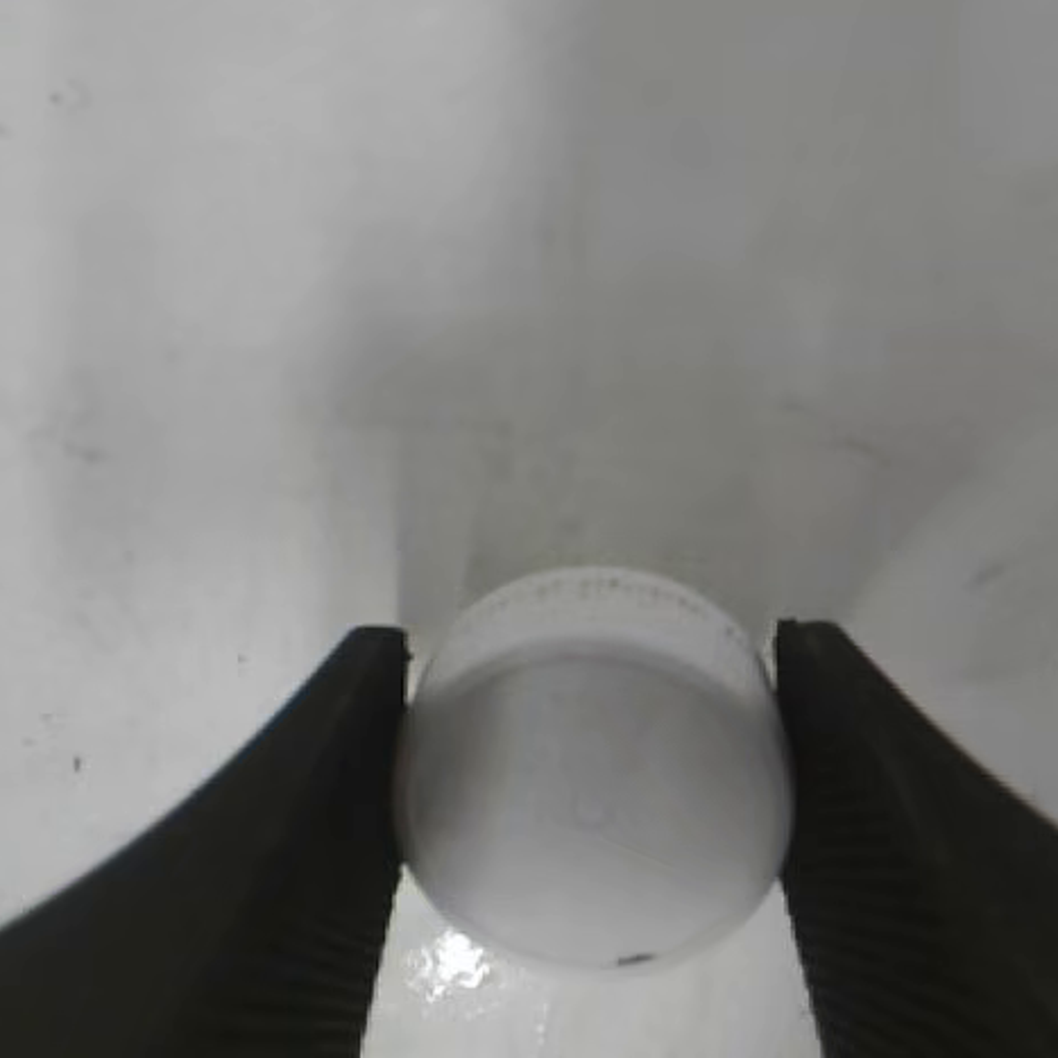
width of the cap seen at (592,794), in centimetres? Just the number.
=> 3.6
What distance separates the cap seen at (592,794) from the camera, in centimetres? Just the number.
=> 10.3
